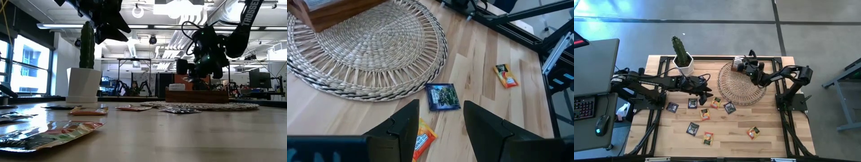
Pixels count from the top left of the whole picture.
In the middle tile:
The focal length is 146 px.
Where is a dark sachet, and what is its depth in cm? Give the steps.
Location: (442, 95)
Endpoints: (442, 83), (443, 110)
Size in the image = √((443 − 442)² + (110 − 83)²) = 27 px
Actual size ≈ 6.4 cm
Depth = focal length × actual size / size in the image = 146 × 6.4 / 27 = 34.6 cm
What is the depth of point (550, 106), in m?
0.433
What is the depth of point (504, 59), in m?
0.477
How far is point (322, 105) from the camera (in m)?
0.246
